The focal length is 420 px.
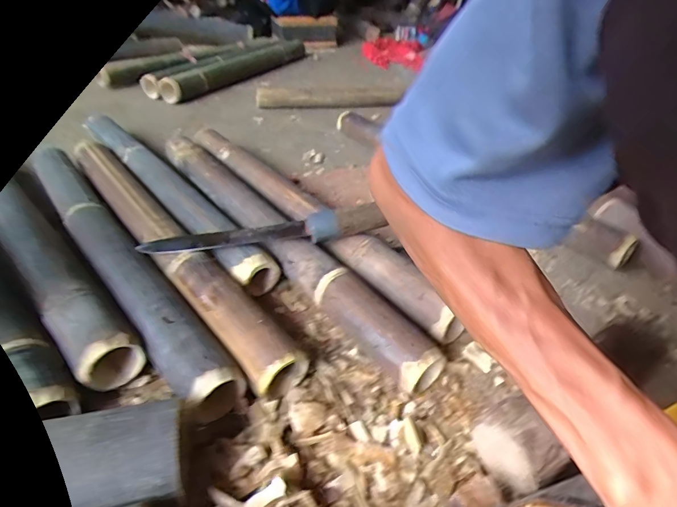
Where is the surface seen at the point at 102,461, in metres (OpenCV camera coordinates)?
(-0.170, 0.150, 0.306)

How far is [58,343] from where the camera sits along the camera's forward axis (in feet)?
1.386

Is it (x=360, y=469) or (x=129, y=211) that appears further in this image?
(x=129, y=211)

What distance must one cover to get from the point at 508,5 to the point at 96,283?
19.62 inches

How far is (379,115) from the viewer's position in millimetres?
1093

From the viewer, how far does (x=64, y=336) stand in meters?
0.420

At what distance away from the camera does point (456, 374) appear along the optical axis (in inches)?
19.01

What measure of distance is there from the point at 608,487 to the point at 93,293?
0.484 meters

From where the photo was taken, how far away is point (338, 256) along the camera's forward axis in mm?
564

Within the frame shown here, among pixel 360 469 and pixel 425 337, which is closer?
pixel 360 469

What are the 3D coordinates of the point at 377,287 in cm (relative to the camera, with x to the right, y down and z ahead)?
(4.8, 4.1, 51.8)

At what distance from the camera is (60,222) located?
0.626 meters

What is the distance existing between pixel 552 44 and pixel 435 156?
75 millimetres

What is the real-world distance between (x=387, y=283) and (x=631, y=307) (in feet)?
1.173

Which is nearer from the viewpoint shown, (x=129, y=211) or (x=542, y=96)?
(x=542, y=96)

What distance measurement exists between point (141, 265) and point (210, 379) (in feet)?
0.654

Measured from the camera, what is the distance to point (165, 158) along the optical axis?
807 millimetres

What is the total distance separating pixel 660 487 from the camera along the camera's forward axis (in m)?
0.195

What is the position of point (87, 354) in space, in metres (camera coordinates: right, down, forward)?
(-0.235, 0.095, 0.399)

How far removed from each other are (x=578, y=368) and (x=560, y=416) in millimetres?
27

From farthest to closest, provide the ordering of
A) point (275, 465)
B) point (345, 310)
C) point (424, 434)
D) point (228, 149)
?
point (228, 149)
point (345, 310)
point (424, 434)
point (275, 465)

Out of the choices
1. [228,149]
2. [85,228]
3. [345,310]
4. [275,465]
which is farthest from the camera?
[228,149]

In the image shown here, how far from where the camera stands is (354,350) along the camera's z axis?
0.492 meters
